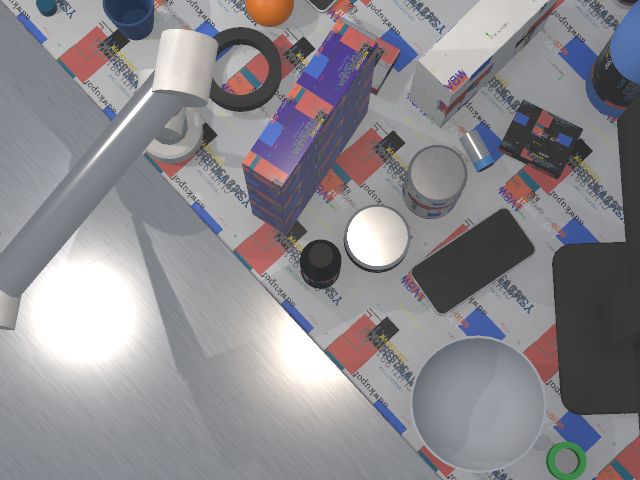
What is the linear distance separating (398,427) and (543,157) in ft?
1.29

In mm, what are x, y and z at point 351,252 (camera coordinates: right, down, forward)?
(40, 16, 1774)

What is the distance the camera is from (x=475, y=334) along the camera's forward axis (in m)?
1.79

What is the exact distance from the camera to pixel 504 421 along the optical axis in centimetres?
176.7

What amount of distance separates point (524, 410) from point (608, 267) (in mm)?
217

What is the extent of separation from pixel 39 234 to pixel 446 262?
1.758 ft

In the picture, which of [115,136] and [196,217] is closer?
[115,136]

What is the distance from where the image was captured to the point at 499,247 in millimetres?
1803

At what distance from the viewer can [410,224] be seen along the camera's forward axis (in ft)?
5.96

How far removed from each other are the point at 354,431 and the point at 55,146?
0.77 m

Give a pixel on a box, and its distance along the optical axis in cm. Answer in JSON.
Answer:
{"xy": [310, 128], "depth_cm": 153.4}

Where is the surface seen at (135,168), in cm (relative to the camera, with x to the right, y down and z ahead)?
(-34.3, -13.3, 259.9)

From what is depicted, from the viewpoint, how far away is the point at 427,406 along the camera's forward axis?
1758mm

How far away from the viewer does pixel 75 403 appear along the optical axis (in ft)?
8.28

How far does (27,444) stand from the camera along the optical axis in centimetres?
251.0

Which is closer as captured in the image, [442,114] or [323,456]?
[442,114]

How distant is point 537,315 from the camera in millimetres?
1797

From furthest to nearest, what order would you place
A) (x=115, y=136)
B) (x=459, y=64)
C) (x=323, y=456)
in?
(x=323, y=456) > (x=459, y=64) > (x=115, y=136)

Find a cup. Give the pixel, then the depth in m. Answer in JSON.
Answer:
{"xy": [131, 17], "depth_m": 1.858}
